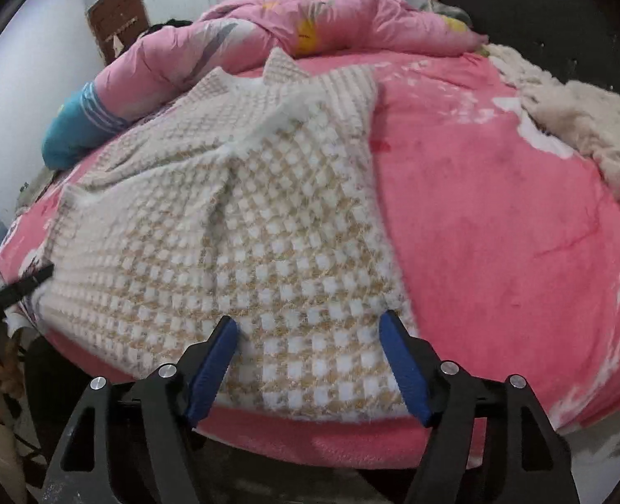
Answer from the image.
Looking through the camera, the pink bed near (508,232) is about 0.120 metres away.
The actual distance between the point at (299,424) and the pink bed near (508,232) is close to 0.157 metres.
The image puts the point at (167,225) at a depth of 0.150 metres.
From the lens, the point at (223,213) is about 0.152 metres away.
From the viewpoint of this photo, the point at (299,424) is 0.096 metres away.
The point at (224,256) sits 0.134 metres from the camera.
